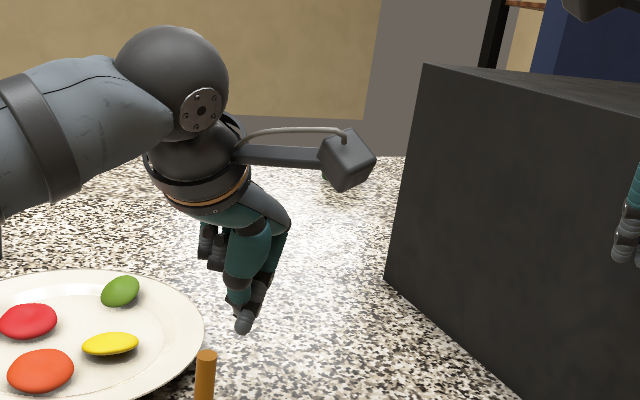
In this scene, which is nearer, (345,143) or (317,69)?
(345,143)

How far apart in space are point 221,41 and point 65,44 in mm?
1516

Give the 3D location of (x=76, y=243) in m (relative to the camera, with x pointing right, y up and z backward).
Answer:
(-0.331, -0.059, -0.799)

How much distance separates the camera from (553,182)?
55.5 centimetres

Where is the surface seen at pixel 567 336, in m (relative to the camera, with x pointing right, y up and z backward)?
(0.229, -0.126, -0.545)

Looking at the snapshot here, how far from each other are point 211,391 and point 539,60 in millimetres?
962

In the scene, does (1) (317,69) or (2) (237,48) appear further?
(1) (317,69)

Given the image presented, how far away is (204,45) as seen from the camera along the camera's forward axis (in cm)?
31.2

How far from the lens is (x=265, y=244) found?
0.420 metres

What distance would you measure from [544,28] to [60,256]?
953 mm

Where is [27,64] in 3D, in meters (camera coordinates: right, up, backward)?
(-2.713, 1.257, -5.460)

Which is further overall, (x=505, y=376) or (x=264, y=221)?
(x=505, y=376)

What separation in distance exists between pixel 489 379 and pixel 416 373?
0.261 ft

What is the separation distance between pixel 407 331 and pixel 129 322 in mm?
315

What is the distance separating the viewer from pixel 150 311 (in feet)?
2.130

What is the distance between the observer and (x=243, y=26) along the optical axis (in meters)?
6.224

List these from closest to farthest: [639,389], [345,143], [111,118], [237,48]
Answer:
[111,118] → [345,143] → [639,389] → [237,48]

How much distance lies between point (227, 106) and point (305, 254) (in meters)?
5.777

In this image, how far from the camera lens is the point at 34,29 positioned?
5388mm

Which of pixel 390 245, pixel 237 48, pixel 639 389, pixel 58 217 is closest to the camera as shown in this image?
pixel 639 389

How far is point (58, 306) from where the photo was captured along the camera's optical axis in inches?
25.07

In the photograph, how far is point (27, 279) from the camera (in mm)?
658

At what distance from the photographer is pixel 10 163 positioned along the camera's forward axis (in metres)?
0.256
